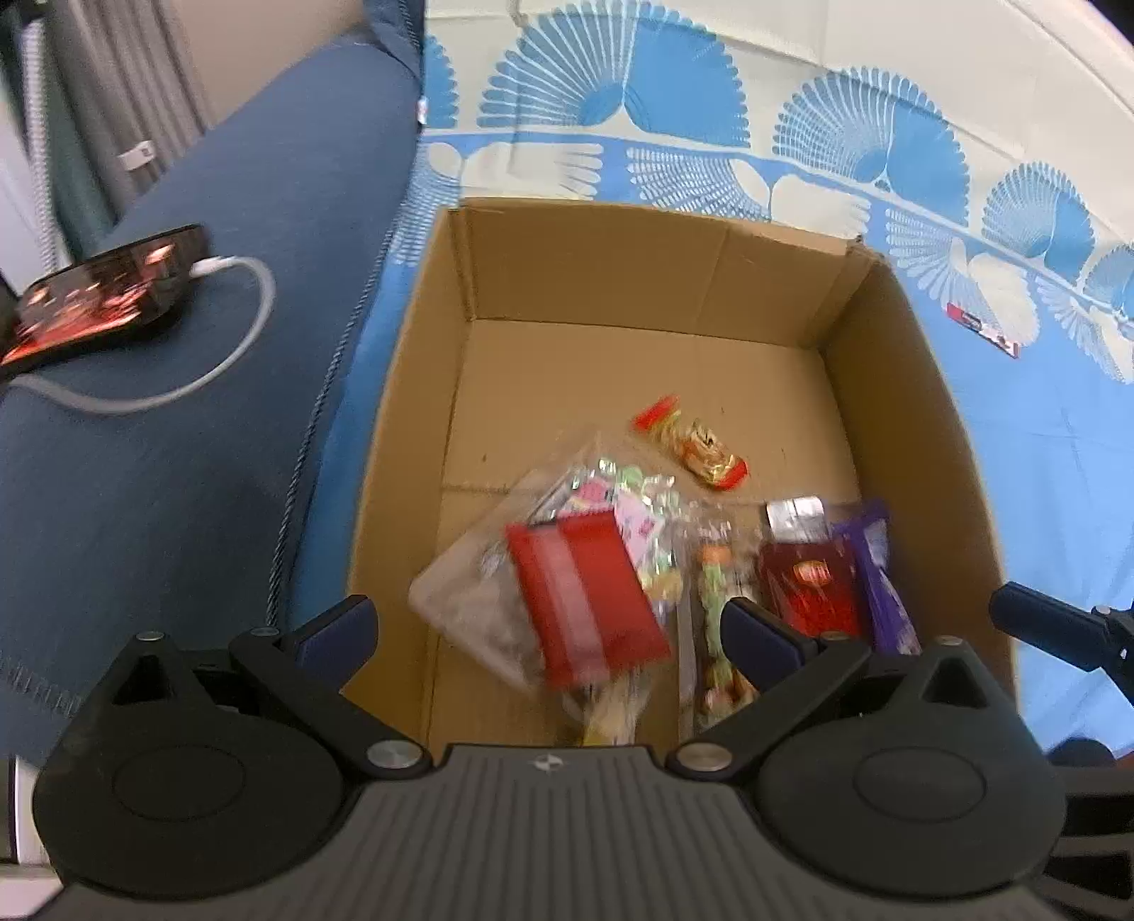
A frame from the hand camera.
1. Which half of the photo could be discarded by mistake without losing the red pouch, left or right?
left
2. With col = 1 - int(2 * x / width), which index would the red pouch get, column 1 or column 0?
column 0
3. If the purple wrapper were turned to face away from the flat red packet at (587, 603), which way would it face in the image, left or right?
right
4. Asked to hand over the right-hand one of the two as seen in the picture, which would you give, the purple wrapper or the flat red packet at (587, 603)?
the purple wrapper
5. In OpenGL-style texture coordinates with v = 0 at the bottom of the image, which has the greater v, the red-gold sweet or the flat red packet at (587, 603)?
the red-gold sweet
